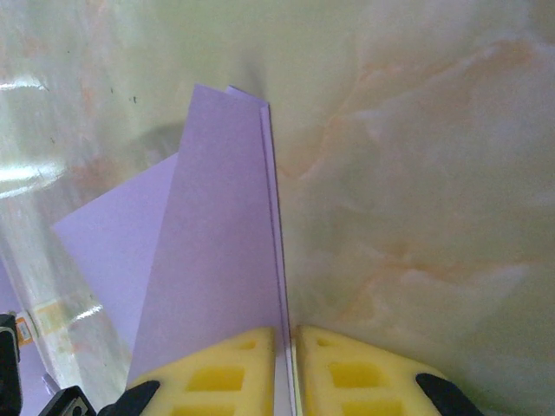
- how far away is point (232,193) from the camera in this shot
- approximately 79 millimeters
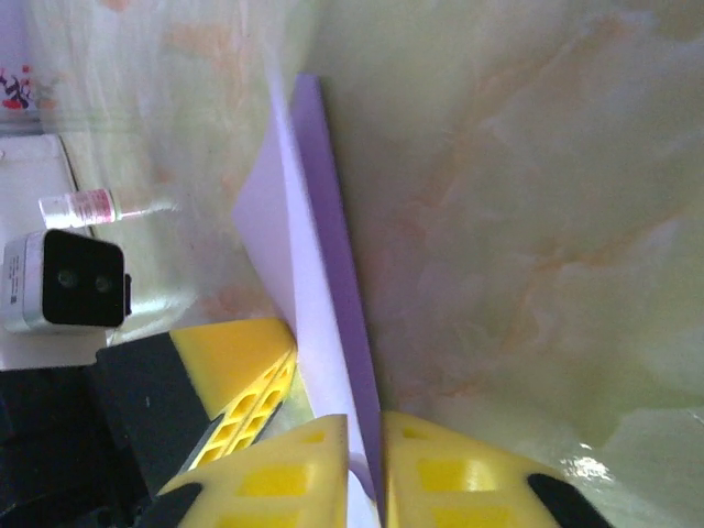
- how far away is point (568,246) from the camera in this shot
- approximately 77 millimeters
